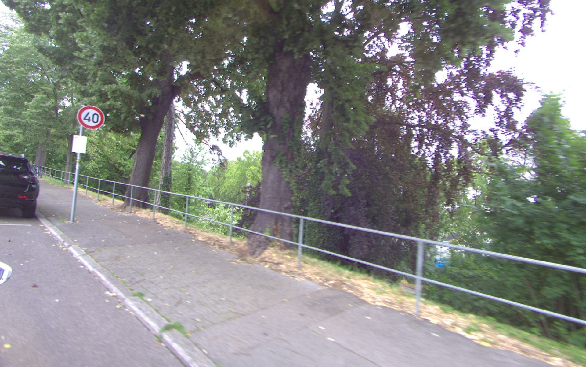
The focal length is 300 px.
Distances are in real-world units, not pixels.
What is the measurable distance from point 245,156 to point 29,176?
71.4 m

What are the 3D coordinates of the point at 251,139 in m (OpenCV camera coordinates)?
(-0.79, -0.94, 5.61)

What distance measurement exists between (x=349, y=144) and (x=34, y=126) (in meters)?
21.1

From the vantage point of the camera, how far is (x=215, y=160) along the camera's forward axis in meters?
20.9

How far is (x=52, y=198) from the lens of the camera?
1279cm

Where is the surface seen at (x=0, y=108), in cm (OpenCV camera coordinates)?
(-1965, -535, 2015)

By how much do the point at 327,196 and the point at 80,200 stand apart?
10.6 metres

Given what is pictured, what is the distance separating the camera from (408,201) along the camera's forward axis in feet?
48.9

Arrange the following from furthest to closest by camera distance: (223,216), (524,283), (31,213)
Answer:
1. (223,216)
2. (31,213)
3. (524,283)

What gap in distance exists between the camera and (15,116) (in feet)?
56.2

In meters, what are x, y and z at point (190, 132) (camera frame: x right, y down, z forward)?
(-6.82, -3.74, 19.80)

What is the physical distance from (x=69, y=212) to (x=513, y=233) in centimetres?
1149

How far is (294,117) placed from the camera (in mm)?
6096

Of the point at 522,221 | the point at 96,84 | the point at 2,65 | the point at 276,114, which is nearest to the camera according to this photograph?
the point at 522,221

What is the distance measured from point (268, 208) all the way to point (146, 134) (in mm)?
8081

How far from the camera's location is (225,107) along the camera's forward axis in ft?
19.3

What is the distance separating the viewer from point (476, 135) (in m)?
8.34

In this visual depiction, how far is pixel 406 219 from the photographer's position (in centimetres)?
1501

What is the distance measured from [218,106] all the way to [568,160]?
583 centimetres

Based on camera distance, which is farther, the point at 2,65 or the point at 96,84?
the point at 2,65

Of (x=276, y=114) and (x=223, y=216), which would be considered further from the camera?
(x=223, y=216)

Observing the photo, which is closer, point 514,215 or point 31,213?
point 514,215

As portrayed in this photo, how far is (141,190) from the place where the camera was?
1152 centimetres
